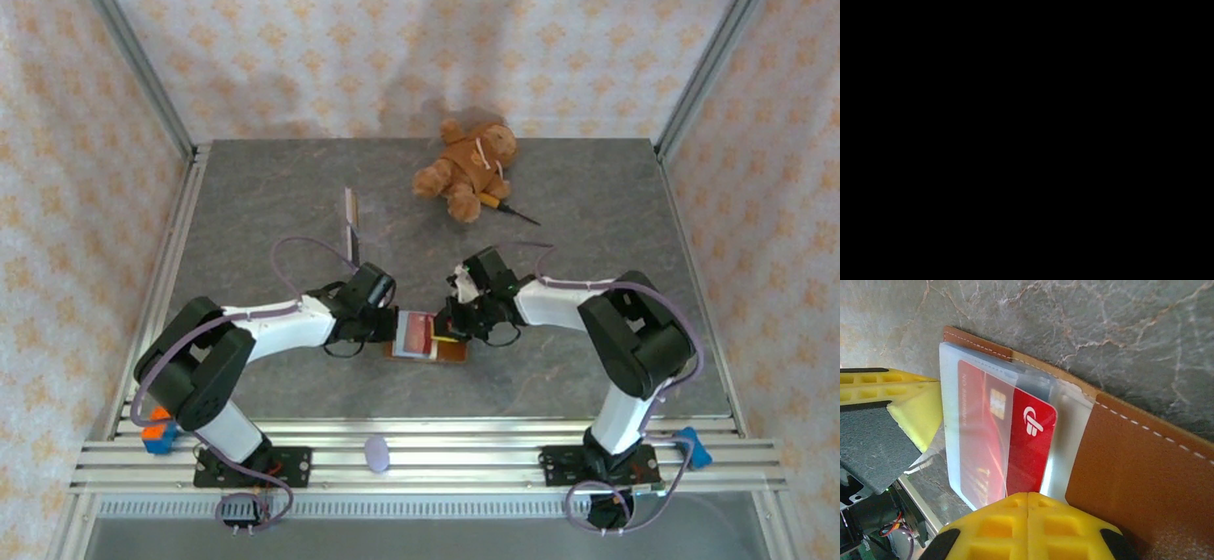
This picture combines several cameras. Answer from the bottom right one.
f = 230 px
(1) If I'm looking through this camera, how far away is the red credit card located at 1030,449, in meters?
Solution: 0.087 meters.
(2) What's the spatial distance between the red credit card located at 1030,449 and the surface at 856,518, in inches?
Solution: 15.2 inches.
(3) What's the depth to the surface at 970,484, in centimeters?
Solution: 13.2 centimeters.
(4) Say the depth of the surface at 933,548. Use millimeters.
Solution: 55 millimeters.
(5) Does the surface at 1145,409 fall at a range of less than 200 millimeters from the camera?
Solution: Yes.
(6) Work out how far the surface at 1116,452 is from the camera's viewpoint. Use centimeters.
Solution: 6.7 centimeters.
